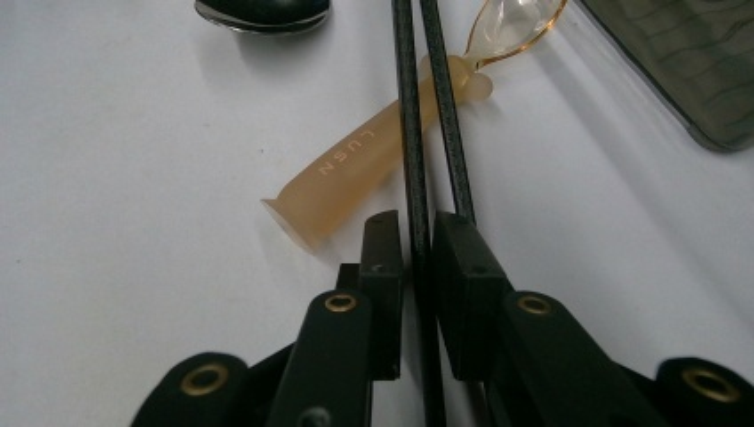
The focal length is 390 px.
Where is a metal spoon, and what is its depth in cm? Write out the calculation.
Position in the image: (265, 16)
Edge pixels: (203, 16), (326, 16)
Apparent span = 326 - 203 = 123 px
Real span ≈ 4.2 cm
Distance = focal length × real span / apparent span = 390 × 4.2 / 123 = 13.3 cm
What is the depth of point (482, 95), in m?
0.13
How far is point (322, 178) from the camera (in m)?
0.11
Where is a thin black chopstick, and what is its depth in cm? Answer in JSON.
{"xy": [427, 360], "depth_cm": 8.7}
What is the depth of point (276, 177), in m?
0.12
